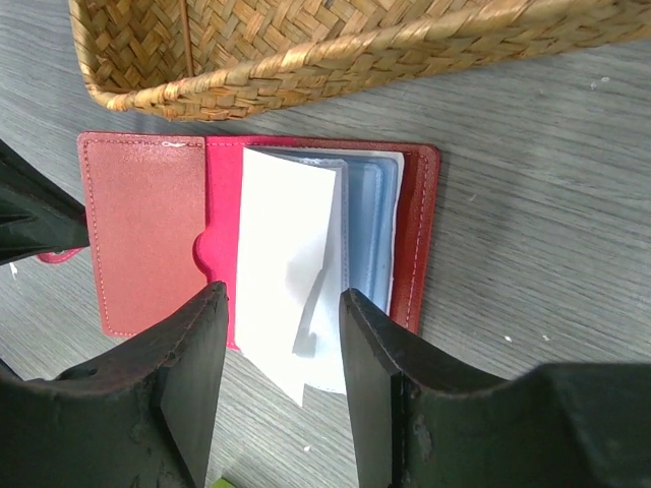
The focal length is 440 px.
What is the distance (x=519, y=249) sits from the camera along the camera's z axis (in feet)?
0.502

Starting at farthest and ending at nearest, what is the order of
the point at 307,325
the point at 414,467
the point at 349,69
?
the point at 307,325 > the point at 349,69 > the point at 414,467

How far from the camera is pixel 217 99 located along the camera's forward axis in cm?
13.9

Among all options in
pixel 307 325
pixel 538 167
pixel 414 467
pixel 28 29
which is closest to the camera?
pixel 414 467

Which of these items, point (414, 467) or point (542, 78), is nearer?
point (414, 467)

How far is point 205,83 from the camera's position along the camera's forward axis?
12.5 centimetres

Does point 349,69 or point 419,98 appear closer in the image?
point 349,69

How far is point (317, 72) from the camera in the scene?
0.396 feet

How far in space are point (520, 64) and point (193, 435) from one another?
0.465 ft

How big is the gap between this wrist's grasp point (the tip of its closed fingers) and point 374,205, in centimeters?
4.7

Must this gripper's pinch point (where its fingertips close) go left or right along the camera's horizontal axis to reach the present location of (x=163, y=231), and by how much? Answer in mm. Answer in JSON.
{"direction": "left", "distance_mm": 59}

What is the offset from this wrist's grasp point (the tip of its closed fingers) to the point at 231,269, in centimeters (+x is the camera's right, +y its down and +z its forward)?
(-2.8, -0.6, 4.8)

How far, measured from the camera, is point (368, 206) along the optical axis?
162 mm

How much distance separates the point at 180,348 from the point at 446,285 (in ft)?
0.356

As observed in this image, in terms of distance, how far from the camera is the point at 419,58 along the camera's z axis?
0.378 ft

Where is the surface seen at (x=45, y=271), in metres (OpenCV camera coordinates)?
(-0.201, 0.020, 0.299)

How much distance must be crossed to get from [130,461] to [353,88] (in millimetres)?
122

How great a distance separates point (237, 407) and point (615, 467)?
0.223 metres

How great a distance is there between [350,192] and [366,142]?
21 millimetres

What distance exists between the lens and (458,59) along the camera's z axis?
118mm

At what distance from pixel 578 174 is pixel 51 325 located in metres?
0.337

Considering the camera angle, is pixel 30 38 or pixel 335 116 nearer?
pixel 335 116

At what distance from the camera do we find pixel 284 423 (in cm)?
21.8

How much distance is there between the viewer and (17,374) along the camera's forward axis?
0.351 metres

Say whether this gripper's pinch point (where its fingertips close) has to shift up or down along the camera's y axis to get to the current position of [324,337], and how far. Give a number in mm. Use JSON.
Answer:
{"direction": "down", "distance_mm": 19}

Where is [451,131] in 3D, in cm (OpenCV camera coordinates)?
(4.3, -3.9, 15.6)

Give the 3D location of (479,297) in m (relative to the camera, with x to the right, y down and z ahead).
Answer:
(0.055, 0.019, 0.162)
